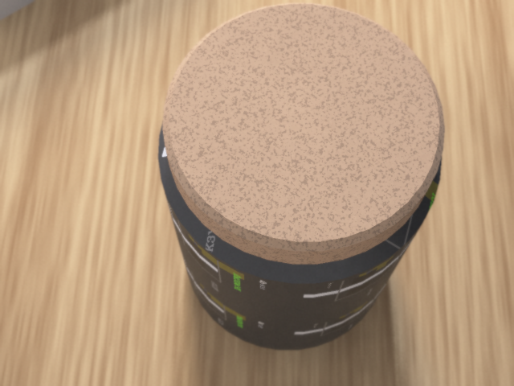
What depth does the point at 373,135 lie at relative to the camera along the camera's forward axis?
0.663 ft

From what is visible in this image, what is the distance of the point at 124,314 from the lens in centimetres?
30.7

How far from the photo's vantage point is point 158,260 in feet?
1.04

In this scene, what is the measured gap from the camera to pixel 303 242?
19.0 cm

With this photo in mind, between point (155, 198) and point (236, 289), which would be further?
point (155, 198)

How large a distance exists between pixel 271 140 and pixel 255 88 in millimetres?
17

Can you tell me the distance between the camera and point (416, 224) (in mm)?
212

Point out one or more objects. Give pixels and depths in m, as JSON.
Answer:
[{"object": "jar", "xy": [298, 169], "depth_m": 0.198}]

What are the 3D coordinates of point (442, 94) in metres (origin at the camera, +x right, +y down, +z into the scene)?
(0.089, -0.047, 0.350)

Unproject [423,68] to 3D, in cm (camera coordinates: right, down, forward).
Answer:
(4.9, -3.6, 21.1)

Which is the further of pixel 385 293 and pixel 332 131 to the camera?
pixel 385 293

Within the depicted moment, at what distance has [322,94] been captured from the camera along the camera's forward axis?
207 millimetres

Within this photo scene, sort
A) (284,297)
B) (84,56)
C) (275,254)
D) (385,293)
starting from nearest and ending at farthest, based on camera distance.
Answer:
(275,254)
(284,297)
(385,293)
(84,56)

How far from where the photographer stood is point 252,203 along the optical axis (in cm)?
19.4

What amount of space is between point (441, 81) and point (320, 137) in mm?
172

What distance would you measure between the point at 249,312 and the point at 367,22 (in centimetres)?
10.4

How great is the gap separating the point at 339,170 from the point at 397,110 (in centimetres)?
2.5

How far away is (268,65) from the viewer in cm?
21.1
